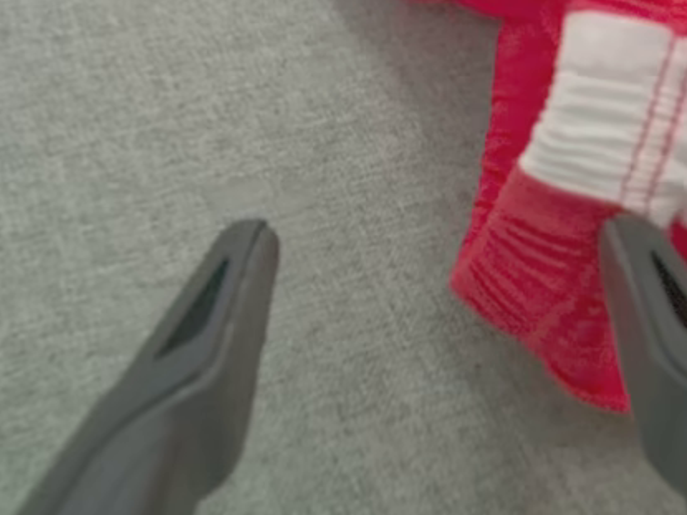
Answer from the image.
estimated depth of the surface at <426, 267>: 5.3 inches
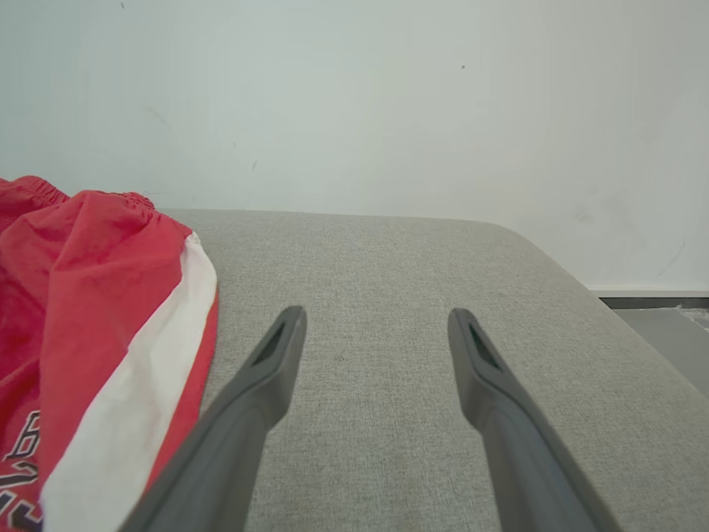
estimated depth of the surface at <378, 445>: 7.5 inches
